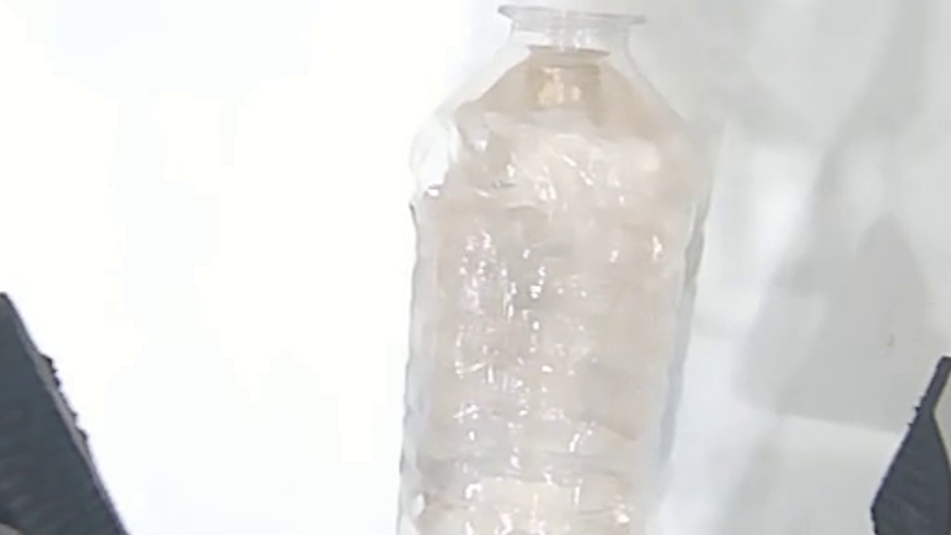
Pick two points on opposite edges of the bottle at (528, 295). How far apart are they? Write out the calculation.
True span ≈ 6.5 cm
Opposite edges: (415, 289), (689, 304)
Apparent span = √((689 - 415)² + (304 - 289)²) = 274 px
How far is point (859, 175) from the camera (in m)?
0.226
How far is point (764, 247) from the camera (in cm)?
23.7
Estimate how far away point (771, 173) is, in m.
0.230
